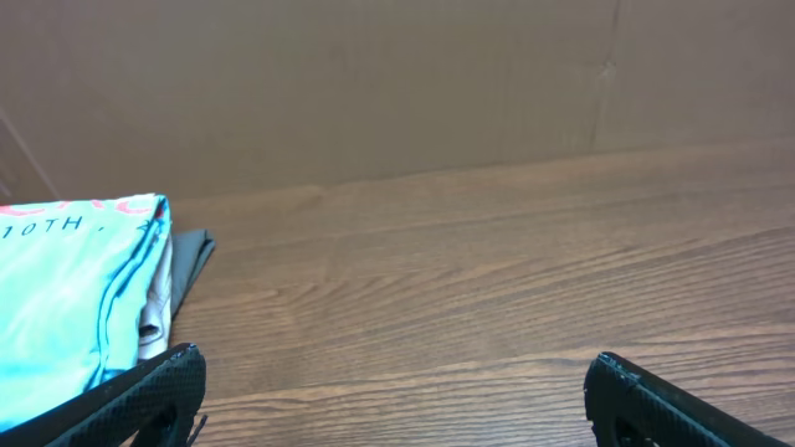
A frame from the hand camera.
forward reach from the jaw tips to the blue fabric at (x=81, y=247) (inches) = 8.5
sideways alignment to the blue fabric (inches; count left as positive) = 10.3
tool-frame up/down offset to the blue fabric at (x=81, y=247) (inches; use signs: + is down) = 3.5
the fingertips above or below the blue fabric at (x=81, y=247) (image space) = below
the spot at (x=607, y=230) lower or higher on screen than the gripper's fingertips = higher
